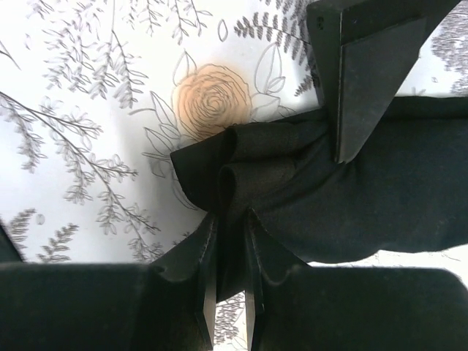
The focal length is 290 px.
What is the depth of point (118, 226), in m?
0.148
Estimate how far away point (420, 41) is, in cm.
13.6
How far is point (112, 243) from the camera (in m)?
0.150
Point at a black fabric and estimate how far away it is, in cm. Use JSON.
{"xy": [397, 199], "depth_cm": 17.1}
